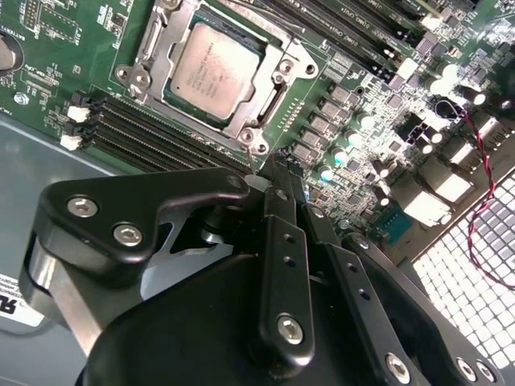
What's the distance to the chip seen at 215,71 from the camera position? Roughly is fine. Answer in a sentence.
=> The image puts the chip seen at 215,71 at a depth of 18 centimeters.
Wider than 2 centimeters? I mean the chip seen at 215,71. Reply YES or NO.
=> YES
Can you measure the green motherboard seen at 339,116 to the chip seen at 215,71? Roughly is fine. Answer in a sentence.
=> From the green motherboard seen at 339,116 to the chip seen at 215,71 it is 8 centimeters.
